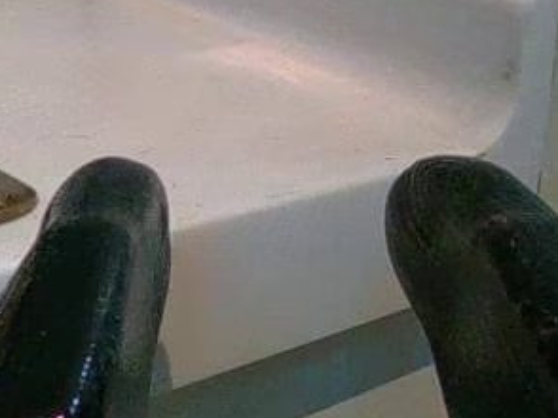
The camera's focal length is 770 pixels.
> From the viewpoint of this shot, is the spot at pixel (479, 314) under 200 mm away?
Yes
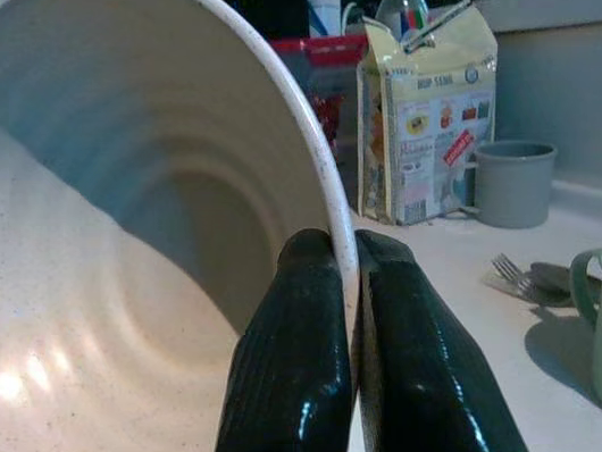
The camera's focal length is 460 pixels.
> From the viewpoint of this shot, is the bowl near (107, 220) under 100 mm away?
No
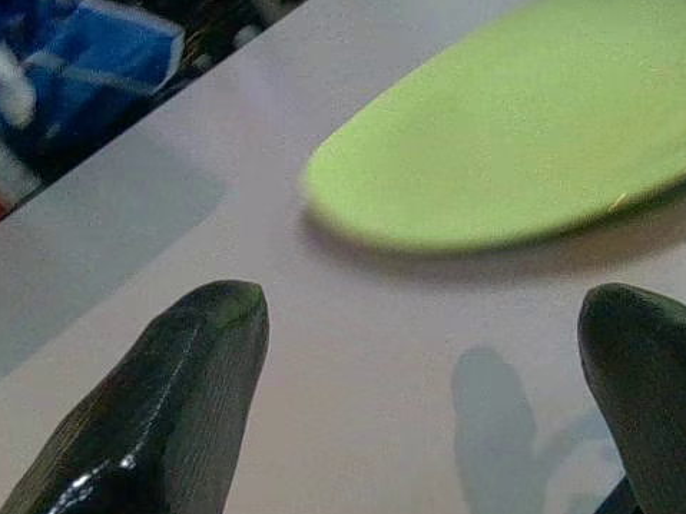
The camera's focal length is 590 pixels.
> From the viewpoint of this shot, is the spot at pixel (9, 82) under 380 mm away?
No
